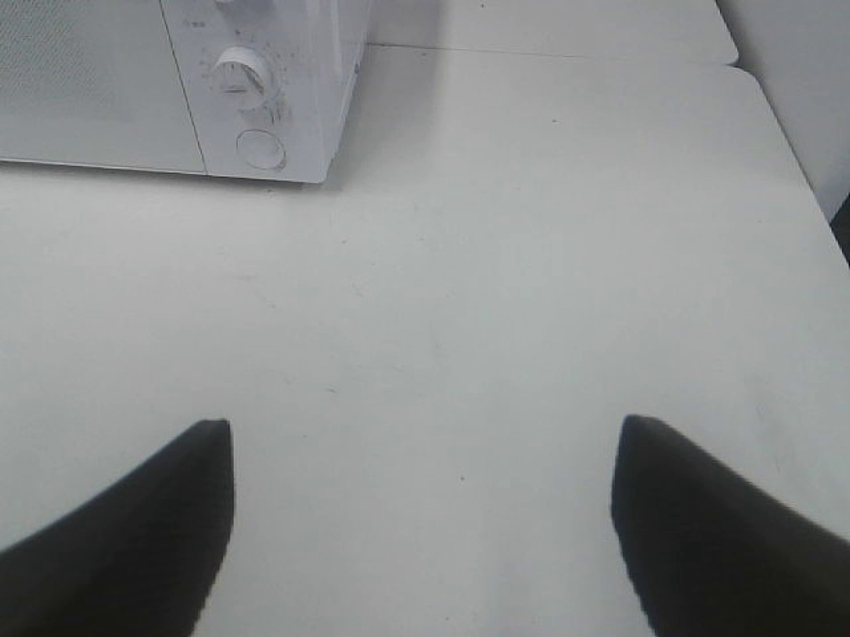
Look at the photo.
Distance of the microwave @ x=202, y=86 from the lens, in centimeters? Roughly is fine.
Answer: Looks like 46 cm.
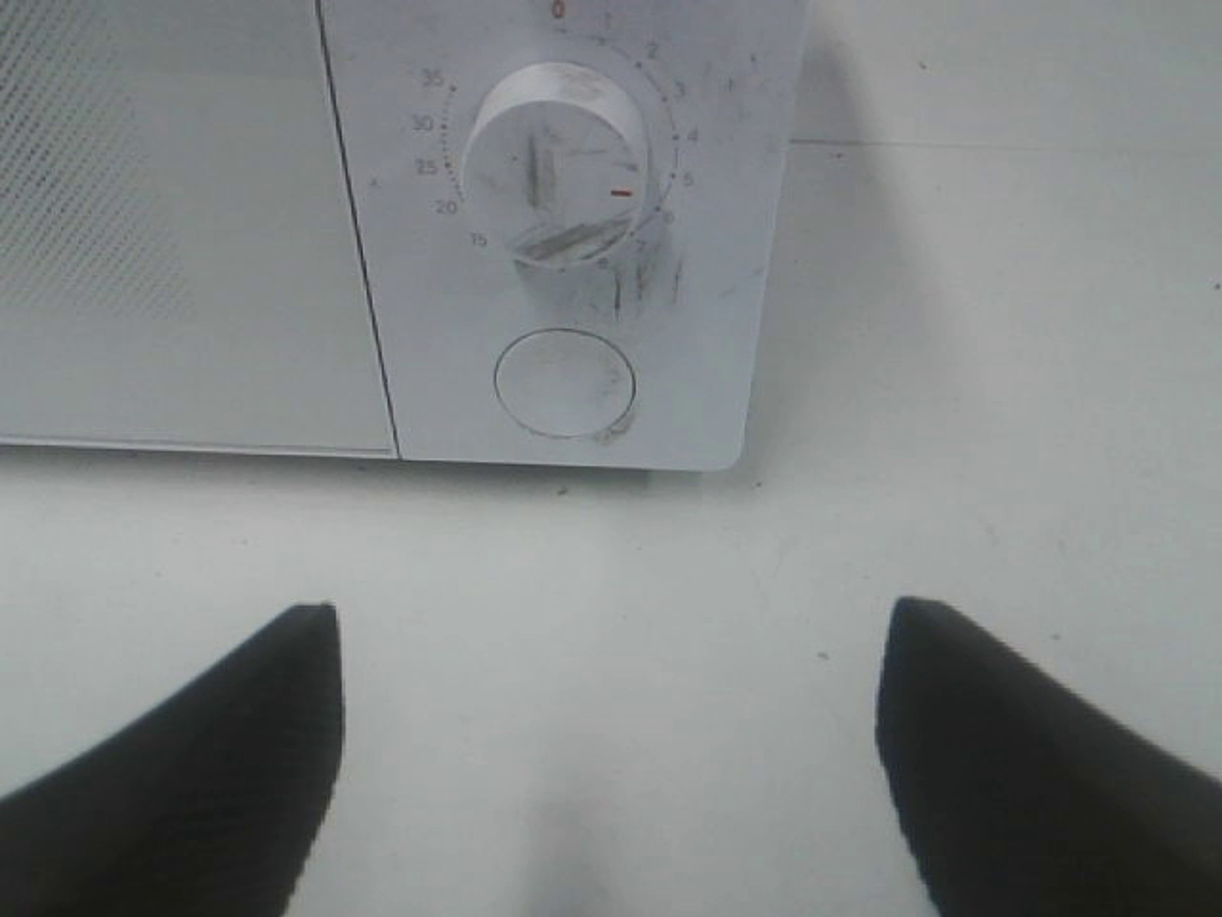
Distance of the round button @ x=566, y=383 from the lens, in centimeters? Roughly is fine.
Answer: Looks like 24 cm.
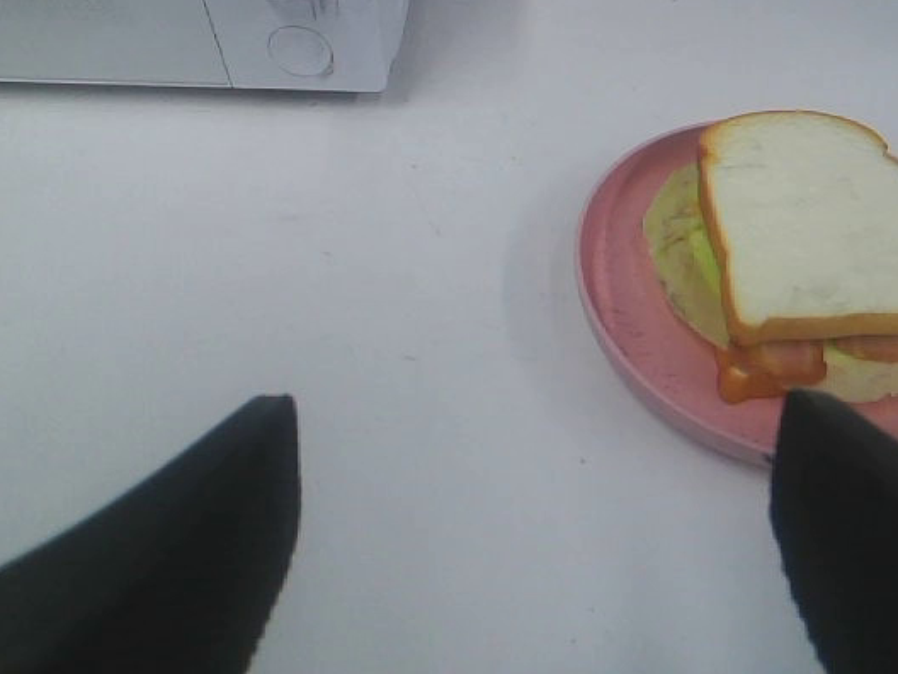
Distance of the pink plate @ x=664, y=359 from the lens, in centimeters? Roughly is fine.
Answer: Looks like 41 cm.
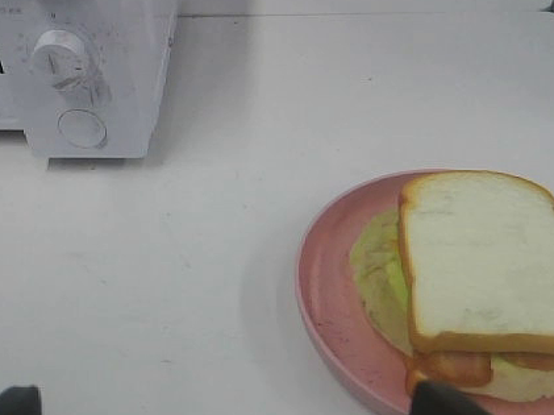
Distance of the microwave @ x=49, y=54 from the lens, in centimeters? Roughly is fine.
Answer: Looks like 44 cm.
